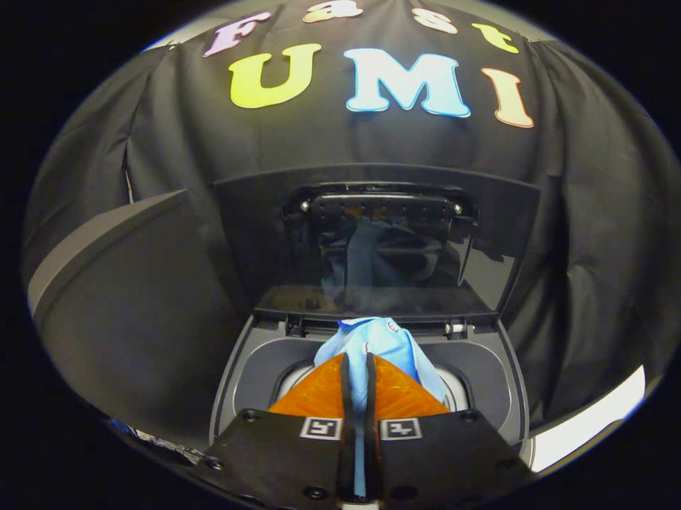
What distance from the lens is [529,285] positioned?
2.388 feet

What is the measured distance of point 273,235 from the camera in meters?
0.264

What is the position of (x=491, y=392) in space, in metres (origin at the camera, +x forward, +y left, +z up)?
(0.193, -0.185, -0.198)

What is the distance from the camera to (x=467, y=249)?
0.241 m

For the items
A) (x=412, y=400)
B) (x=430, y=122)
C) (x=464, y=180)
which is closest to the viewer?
(x=412, y=400)

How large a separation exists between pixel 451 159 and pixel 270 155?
0.535m

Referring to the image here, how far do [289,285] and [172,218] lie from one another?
18.5 cm

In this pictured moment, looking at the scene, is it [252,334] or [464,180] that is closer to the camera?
[464,180]

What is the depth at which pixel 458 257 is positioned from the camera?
0.249 metres

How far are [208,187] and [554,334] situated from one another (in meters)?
1.393

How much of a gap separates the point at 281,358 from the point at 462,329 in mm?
279

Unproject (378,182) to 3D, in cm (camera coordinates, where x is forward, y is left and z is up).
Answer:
(21.5, -3.6, 8.2)

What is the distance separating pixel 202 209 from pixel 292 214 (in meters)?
0.678

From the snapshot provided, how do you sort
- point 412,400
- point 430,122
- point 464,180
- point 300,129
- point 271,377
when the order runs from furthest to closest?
1. point 300,129
2. point 430,122
3. point 271,377
4. point 464,180
5. point 412,400

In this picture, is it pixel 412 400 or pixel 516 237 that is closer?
pixel 412 400

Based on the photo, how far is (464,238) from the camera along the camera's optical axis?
9.21 inches

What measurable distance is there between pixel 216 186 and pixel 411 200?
219mm

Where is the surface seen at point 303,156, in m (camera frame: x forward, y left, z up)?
(0.625, 0.113, 0.335)

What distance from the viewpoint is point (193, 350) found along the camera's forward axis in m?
0.246

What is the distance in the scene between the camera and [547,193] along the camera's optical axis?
0.541 meters

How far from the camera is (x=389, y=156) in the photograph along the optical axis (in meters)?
0.583

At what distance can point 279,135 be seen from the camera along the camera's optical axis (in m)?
0.603

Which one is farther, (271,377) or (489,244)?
(271,377)
